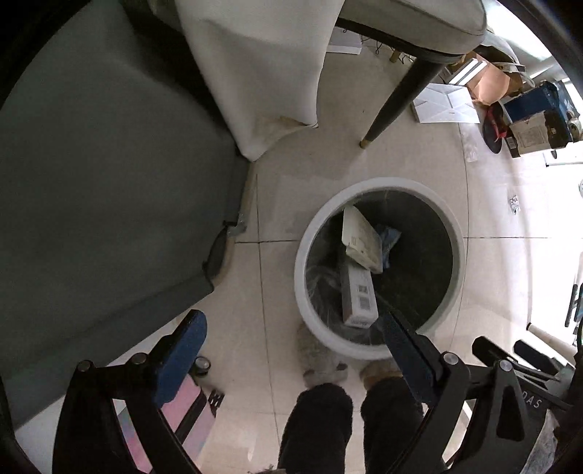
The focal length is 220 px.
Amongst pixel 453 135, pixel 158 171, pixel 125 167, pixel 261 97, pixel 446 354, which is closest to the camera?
pixel 446 354

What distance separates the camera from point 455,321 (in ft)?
1.760

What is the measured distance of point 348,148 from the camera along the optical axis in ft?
1.613

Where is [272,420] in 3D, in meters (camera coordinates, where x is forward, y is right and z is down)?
(0.612, -0.075, 0.611)

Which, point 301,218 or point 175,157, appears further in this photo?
point 301,218

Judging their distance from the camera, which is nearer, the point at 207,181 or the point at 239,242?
the point at 207,181

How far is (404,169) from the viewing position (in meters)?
0.491

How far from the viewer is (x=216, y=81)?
7.96 inches

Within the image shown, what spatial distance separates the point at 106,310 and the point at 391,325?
26.5 centimetres

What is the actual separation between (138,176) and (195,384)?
573 mm

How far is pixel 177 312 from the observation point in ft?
1.066

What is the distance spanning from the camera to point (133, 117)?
141 millimetres

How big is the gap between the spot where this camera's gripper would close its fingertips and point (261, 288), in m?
0.428

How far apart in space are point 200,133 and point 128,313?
256mm

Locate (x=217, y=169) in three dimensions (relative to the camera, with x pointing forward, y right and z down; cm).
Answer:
(35.4, -13.1, -13.3)

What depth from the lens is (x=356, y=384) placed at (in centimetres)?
55.4

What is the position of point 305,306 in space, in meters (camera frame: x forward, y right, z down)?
(0.276, 0.015, 0.075)

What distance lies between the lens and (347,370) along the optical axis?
0.538 m

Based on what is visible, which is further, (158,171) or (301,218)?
(301,218)

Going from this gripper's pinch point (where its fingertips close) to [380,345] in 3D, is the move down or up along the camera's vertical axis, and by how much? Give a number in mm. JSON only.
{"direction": "down", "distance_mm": 111}

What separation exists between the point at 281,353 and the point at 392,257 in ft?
1.268

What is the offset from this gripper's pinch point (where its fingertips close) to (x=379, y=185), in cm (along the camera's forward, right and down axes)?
(11.9, 10.4, -10.9)

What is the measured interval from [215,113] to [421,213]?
1.106 ft

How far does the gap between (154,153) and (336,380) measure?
23.98 inches

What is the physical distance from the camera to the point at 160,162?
208 mm

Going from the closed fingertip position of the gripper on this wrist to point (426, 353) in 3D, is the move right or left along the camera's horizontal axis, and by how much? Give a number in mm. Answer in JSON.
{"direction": "right", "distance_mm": 52}

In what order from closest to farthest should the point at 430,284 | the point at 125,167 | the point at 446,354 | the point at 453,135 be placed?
the point at 446,354
the point at 125,167
the point at 430,284
the point at 453,135
